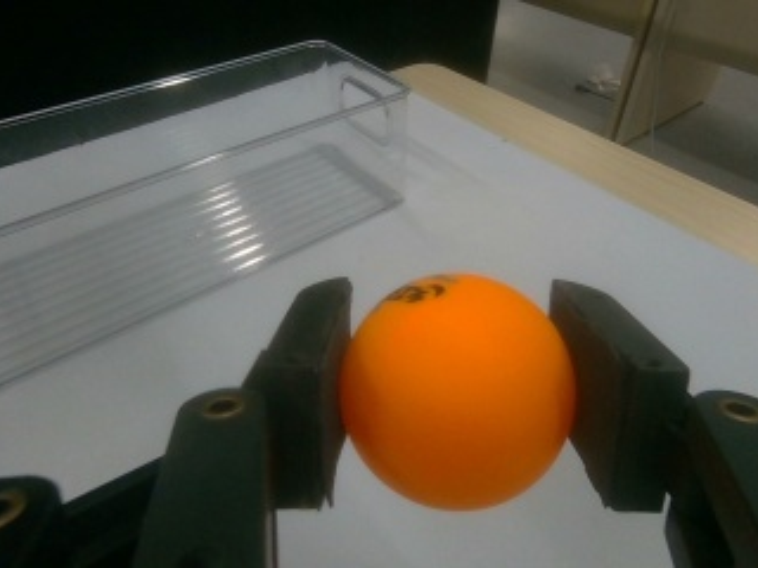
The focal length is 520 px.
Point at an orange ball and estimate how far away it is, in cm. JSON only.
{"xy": [455, 372], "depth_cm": 7.0}
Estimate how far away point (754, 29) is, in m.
1.298
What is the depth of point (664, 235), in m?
0.309
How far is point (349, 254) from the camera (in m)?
0.294
